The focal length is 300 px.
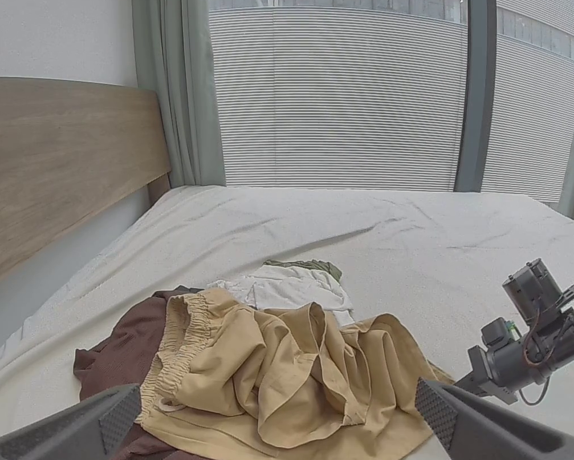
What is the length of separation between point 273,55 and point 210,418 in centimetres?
150.0

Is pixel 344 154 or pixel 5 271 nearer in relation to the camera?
pixel 5 271

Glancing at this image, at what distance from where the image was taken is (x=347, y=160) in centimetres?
152.1

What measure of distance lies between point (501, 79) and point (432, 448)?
1767 mm

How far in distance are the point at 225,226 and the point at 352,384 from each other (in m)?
0.676

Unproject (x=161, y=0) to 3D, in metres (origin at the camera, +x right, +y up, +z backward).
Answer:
(-0.539, 1.018, -1.038)

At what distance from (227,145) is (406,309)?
1213 millimetres

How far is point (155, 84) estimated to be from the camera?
3.946 feet

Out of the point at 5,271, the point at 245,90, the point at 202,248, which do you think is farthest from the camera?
the point at 245,90

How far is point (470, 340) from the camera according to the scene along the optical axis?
0.462m

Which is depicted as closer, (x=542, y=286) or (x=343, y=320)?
(x=542, y=286)

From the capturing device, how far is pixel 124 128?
37.32 inches

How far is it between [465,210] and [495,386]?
1.060 metres

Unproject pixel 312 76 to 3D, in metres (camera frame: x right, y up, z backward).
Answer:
(0.133, 0.765, -1.376)

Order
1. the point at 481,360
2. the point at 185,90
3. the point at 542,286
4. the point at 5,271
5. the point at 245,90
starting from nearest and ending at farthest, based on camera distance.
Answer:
the point at 542,286 → the point at 481,360 → the point at 5,271 → the point at 185,90 → the point at 245,90

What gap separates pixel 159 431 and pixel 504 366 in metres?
0.373

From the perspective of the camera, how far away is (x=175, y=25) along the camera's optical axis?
1.081 meters

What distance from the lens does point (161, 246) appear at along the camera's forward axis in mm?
781

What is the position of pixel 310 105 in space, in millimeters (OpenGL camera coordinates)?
(124, 624, -1426)

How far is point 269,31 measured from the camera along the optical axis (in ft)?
4.235

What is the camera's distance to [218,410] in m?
0.276

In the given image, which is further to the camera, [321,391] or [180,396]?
[321,391]

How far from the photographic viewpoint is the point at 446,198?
130.8cm
